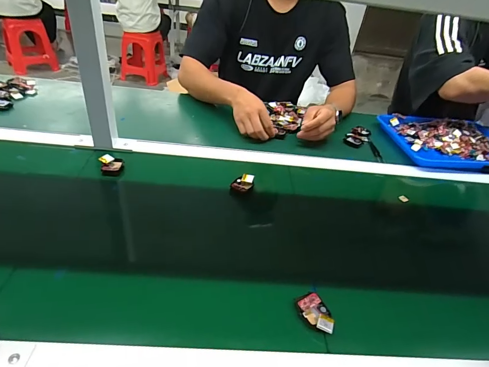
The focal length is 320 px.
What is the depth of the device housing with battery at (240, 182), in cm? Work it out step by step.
Edge pixels: (230, 184), (254, 184)
Actual size ≈ 4.5 cm
Size in pixels = 254 − 230 = 24 px
Depth = focal length × actual size ÷ size in pixels = 320 × 4.5 ÷ 24 = 60.0 cm
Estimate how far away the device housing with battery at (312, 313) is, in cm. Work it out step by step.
Edge pixels: (304, 295), (331, 334)
Actual size ≈ 6.2 cm
Size in pixels = √((331 − 304)² + (334 − 295)²) = 47 px
Depth = focal length × actual size ÷ size in pixels = 320 × 6.2 ÷ 47 = 42.2 cm
